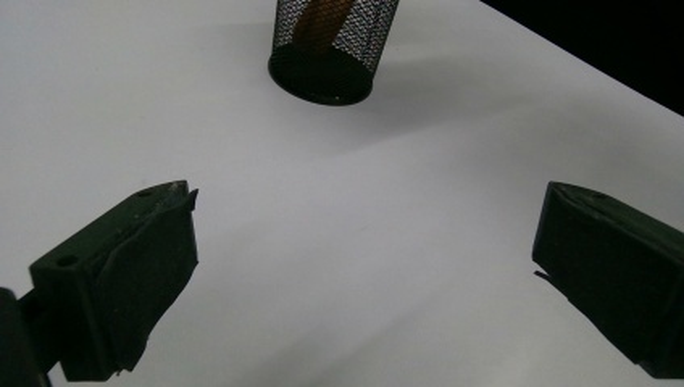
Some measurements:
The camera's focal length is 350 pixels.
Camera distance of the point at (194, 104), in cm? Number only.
21.8
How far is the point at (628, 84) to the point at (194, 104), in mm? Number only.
574
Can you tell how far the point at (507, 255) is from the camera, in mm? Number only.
198
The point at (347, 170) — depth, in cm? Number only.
21.2
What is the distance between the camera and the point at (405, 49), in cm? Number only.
35.4
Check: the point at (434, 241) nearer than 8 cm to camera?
No.
